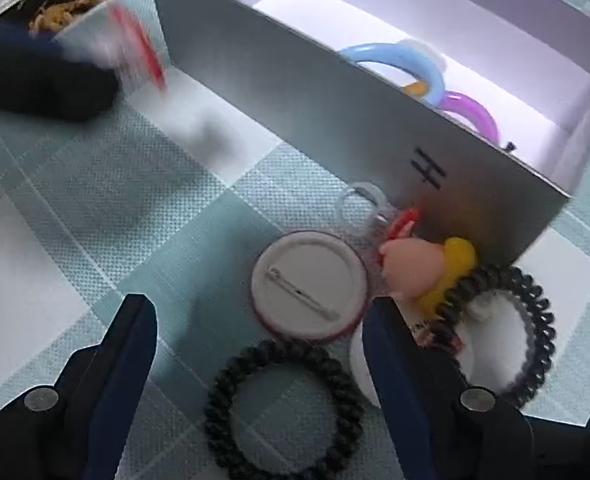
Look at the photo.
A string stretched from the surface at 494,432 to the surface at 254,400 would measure 94 mm.
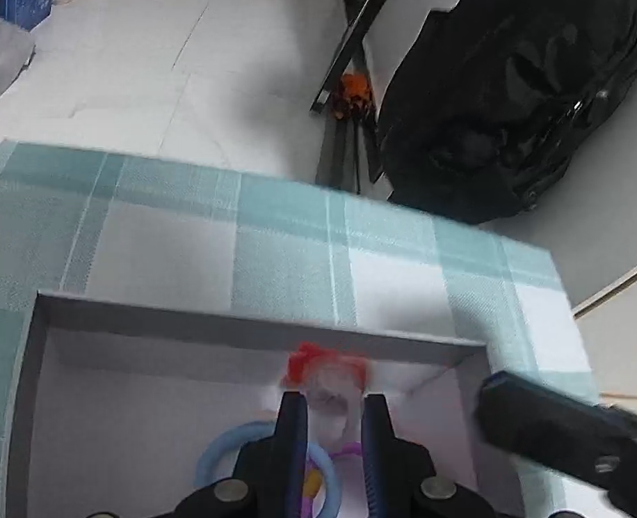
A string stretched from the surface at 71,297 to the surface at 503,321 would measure 267 mm.
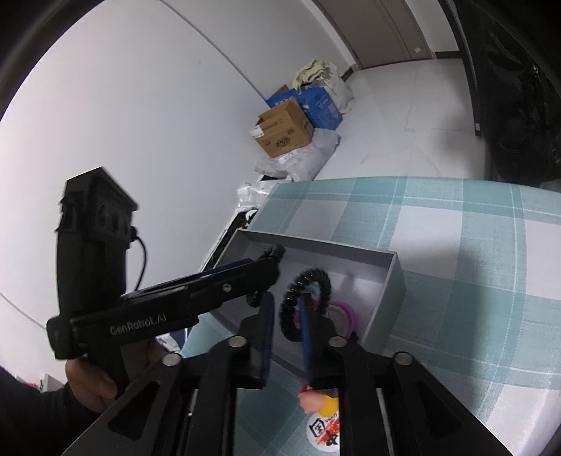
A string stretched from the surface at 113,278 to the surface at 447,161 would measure 991 mm.
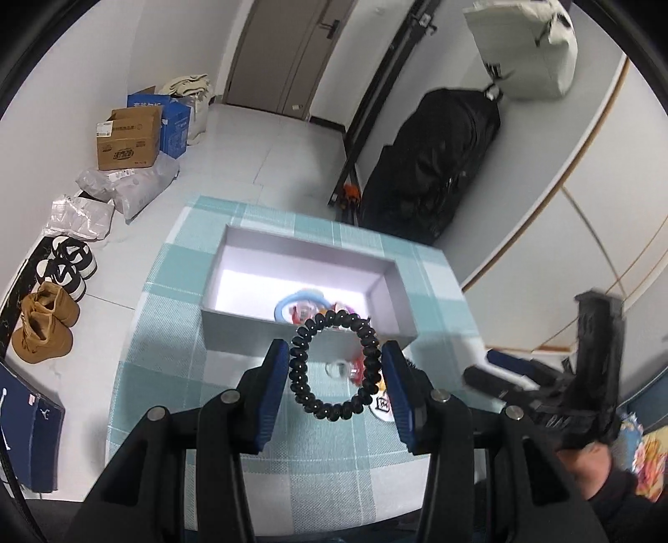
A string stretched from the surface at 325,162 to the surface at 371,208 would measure 1112 mm.
